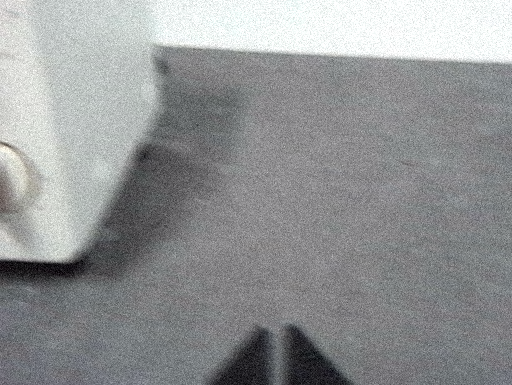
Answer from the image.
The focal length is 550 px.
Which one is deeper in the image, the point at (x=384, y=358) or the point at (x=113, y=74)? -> point at (x=113, y=74)
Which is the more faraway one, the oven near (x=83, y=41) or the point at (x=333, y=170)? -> point at (x=333, y=170)
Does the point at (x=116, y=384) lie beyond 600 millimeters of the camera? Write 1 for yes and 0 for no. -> 0
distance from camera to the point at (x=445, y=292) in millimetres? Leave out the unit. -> 321
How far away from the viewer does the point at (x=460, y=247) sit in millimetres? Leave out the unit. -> 360
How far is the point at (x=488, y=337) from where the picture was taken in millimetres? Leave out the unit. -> 291
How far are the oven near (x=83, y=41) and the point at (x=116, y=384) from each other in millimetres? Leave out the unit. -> 167
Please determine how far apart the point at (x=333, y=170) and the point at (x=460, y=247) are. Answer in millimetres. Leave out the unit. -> 125
